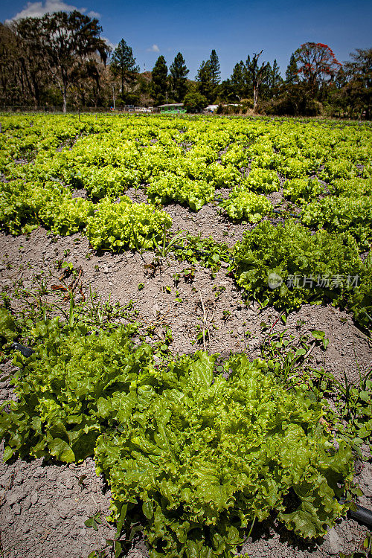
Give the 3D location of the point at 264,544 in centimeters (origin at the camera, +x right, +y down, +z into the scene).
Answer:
(66, 225, 263)

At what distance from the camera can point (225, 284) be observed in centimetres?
501

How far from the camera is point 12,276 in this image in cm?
575

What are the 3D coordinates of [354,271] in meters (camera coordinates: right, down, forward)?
(2.40, -0.10, 4.44)

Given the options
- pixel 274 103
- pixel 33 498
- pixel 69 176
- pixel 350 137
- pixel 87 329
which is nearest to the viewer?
pixel 33 498

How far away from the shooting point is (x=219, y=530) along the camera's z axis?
2.42 m

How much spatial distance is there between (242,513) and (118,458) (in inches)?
43.7

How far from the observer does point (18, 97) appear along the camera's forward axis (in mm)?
59570

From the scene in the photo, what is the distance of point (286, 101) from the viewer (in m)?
38.8

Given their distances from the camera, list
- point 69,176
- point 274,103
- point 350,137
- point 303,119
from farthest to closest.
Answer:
point 274,103, point 303,119, point 350,137, point 69,176

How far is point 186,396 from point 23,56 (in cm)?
7007

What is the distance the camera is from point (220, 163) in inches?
363

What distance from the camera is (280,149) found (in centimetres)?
1111

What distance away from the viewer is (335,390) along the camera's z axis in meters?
3.69

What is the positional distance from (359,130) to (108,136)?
1548 cm

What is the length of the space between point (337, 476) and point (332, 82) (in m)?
54.9

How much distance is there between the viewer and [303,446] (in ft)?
8.50

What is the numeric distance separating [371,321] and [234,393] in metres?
2.50

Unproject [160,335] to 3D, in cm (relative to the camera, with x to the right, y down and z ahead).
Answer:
(-36, 80, 439)

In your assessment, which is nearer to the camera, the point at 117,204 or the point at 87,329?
the point at 87,329

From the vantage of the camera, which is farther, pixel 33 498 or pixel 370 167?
pixel 370 167

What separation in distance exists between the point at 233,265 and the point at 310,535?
3.55m

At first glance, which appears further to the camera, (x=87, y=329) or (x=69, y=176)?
(x=69, y=176)
